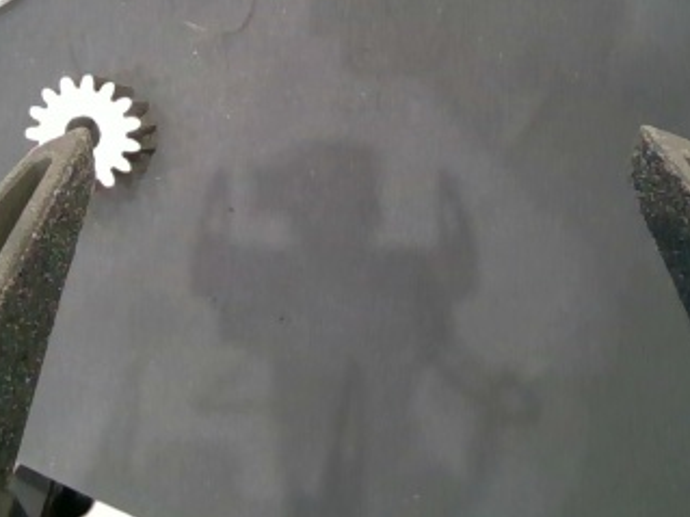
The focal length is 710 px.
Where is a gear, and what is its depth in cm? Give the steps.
Location: (94, 104)
Opposite edges: (44, 92), (148, 159)
Span in the image = sqrt((148 - 44)^2 + (159 - 92)^2) = 124 px
True span: about 5.6 cm
Depth = focal length * true span / span in the image = 710 * 5.6 / 124 = 32.1 cm
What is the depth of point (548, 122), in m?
0.323
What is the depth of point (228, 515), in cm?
34.2
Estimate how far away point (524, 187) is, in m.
0.326
